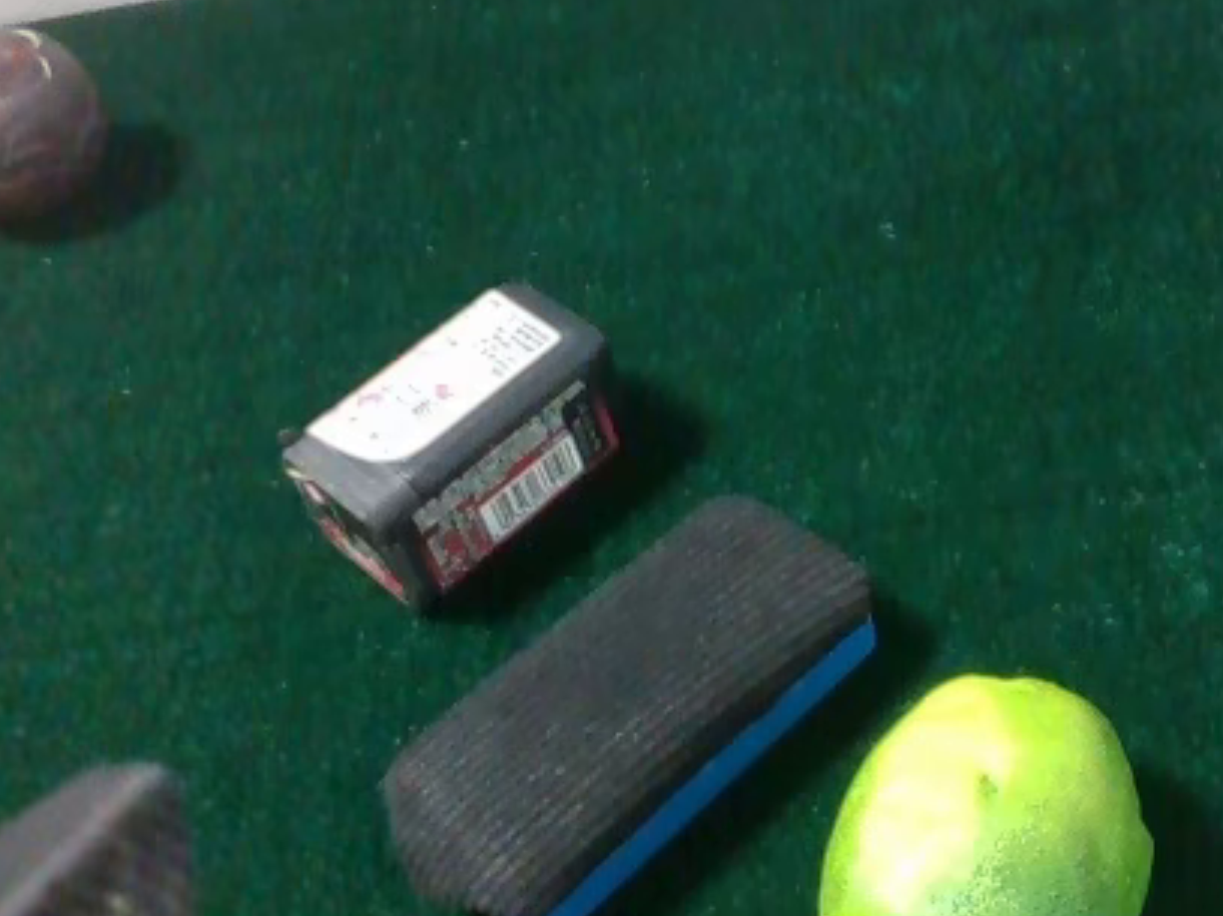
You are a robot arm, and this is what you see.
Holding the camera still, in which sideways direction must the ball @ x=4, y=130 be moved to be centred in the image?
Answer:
right
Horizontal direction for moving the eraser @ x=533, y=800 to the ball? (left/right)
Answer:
left
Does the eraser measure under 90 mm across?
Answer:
yes
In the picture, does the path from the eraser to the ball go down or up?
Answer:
up
